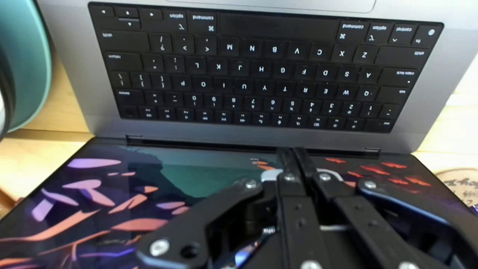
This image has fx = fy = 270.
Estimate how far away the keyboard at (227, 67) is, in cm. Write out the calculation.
True size ≈ 27.6 cm
Endpoints: (104, 60), (417, 78)
Apparent size = √((417 - 104)² + (78 - 60)²) = 314 px
Distance = focal length · true size / apparent size = 270 · 27.6 / 314 = 23.7 cm
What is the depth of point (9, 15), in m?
0.210
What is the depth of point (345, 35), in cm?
22.2
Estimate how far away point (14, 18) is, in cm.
21.1
